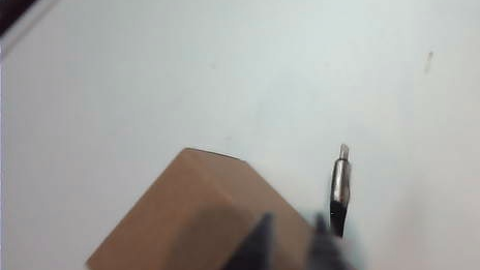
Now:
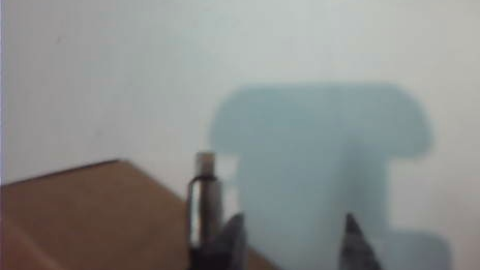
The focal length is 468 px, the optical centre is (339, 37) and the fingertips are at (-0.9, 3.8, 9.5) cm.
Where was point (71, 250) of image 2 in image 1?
[237, 194]
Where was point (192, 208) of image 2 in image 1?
[337, 175]
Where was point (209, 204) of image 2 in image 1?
[345, 176]
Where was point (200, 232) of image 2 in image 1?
[340, 191]
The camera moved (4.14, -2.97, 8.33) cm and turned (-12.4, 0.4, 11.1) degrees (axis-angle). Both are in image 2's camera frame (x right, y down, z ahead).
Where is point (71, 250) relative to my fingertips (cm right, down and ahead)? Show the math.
Match in image 1: (237, 194)
Lens distortion: small
Corrected for the turn = (237, 194) rotated by (12.4, -0.4, -11.1) degrees = (260, 104)
Parallax in x = 260 - 71 = 189 px
Pixels from centre = 260 - 339 = -79 px
Depth = (focal length × move right - pixels from centre × move ahead) / parallax = (468 × 4.14 - (-79) × 8.33) / 189 = (1937.52 - (-658.07)) / 189 = 2595.59 / 189 = 13.7 cm
Right of the camera = (x - centre x) × depth / focal length = (71 - 339) × 13.7 / 468 = -7.8 cm
Down from the camera = (y - centre y) × depth / focal length = (250 - 37) × 13.7 / 468 = 6.2 cm
From the fingertips = (right, down, depth) - fingertips = (-7.8, 6.2, 13.7) - (-0.9, 3.8, 9.5) = (-6.9, 2.4, 4.2) cm
Would the fingertips close on that exact spot? no
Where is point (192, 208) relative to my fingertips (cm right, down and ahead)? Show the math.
Match in image 1: (337, 175)
Lens distortion: small
Corrected for the turn = (337, 175) rotated by (12.4, -0.4, -11.1) degrees = (350, 69)
Parallax in x = 350 - 192 = 158 px
Pixels from centre = 350 - 339 = 11 px
Depth = (focal length × move right - pixels from centre × move ahead) / parallax = (468 × 4.14 - 11 × 8.33) / 158 = (1937.52 - 91.63) / 158 = 1845.89 / 158 = 11.7 cm
Right of the camera = (x - centre x) × depth / focal length = (192 - 339) × 11.7 / 468 = -3.7 cm
Down from the camera = (y - centre y) × depth / focal length = (208 - 37) × 11.7 / 468 = 4.3 cm
From the fingertips = (right, down, depth) - fingertips = (-3.7, 4.3, 11.7) - (-0.9, 3.8, 9.5) = (-2.8, 0.5, 2.2) cm
Would the fingertips close on that exact spot? no
